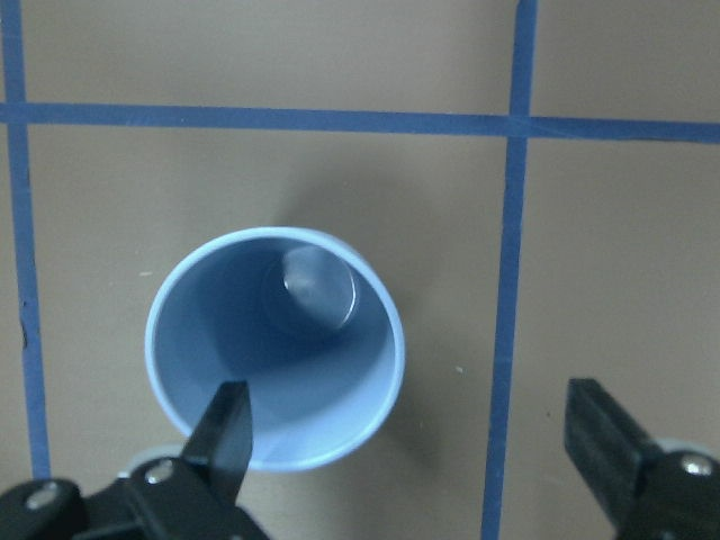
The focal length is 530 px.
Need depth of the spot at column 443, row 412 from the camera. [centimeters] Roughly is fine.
That's 27cm.
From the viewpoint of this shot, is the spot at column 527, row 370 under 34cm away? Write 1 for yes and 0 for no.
1
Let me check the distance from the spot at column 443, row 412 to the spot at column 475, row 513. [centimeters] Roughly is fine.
roughly 6cm
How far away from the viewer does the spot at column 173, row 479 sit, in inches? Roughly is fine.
Roughly 4in.
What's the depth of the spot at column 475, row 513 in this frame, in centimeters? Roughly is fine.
Its depth is about 28cm.
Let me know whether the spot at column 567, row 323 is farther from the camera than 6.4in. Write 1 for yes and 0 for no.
1
